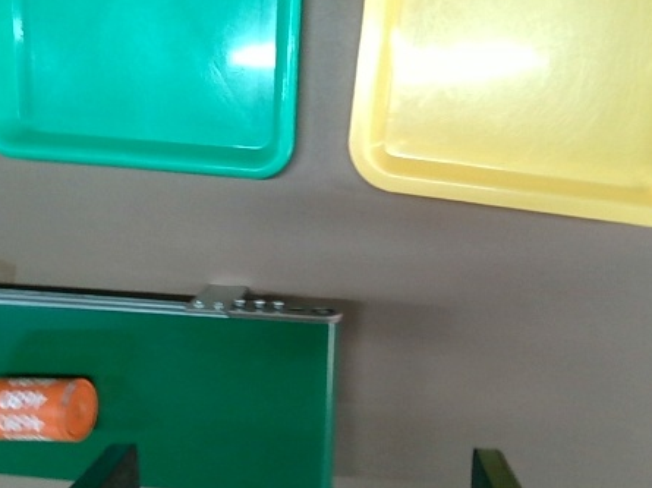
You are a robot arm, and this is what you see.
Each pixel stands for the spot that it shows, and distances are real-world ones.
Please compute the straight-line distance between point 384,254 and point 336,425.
about 16.1cm
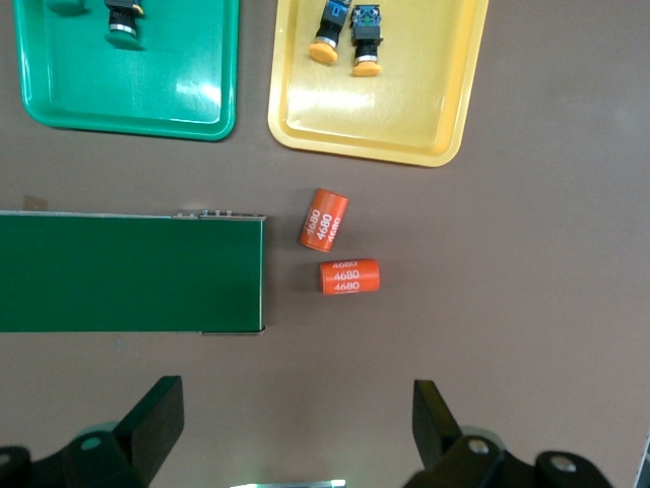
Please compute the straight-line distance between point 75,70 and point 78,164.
about 11.6cm
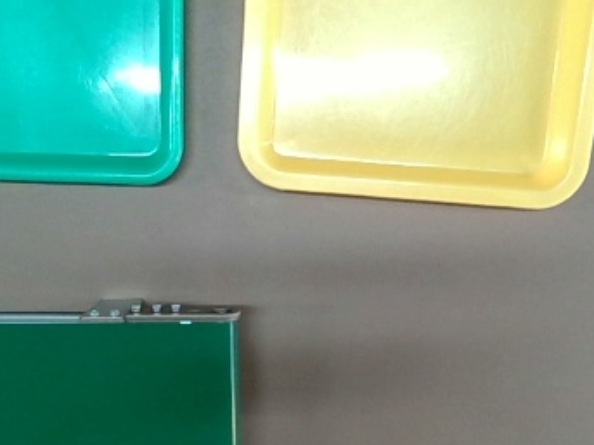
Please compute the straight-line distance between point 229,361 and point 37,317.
about 14.5cm
